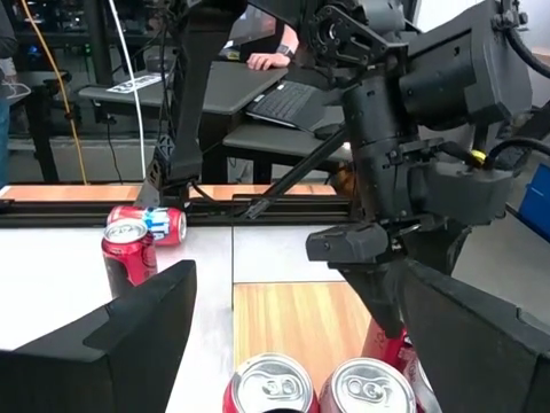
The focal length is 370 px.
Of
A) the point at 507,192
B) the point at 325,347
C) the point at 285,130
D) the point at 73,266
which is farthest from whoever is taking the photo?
the point at 285,130

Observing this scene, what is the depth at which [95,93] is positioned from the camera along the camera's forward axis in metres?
0.978

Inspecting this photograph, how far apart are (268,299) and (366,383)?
9.47 inches

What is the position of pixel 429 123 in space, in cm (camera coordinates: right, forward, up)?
(11.3, 27.8, 6.1)

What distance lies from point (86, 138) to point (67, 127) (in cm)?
16.6

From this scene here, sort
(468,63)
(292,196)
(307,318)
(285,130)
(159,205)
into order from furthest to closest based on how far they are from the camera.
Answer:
(285,130) → (292,196) → (159,205) → (307,318) → (468,63)

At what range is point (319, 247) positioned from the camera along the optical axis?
0.921 ft

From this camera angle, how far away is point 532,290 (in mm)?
1834

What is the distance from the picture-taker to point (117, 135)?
309.4 centimetres

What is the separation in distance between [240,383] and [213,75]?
1138 mm

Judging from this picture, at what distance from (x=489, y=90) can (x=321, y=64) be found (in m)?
0.135

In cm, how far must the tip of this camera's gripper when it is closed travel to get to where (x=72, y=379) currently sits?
7.0

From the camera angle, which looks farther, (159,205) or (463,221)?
(159,205)

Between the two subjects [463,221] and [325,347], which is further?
[325,347]

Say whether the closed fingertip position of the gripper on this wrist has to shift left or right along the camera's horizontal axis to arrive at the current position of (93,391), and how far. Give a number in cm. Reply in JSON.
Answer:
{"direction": "left", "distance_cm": 3.2}

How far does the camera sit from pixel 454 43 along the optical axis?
0.255 meters

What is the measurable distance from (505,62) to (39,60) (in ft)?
8.958

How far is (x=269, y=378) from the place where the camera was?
0.248m

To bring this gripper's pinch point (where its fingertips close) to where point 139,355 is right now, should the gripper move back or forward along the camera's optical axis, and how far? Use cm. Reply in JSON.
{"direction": "back", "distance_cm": 4.3}

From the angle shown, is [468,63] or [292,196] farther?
[292,196]

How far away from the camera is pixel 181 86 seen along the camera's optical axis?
1.739 feet

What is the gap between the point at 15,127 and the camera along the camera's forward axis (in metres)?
2.673

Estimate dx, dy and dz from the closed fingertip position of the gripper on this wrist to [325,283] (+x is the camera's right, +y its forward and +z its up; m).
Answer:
(0.064, 0.406, -0.087)

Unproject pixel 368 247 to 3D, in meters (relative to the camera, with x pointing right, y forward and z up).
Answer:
(0.064, 0.257, -0.028)

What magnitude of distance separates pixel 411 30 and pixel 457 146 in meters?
0.117

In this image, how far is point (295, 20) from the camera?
34.3 centimetres

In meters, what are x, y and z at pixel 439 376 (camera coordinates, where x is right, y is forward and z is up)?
(0.038, 0.086, -0.039)
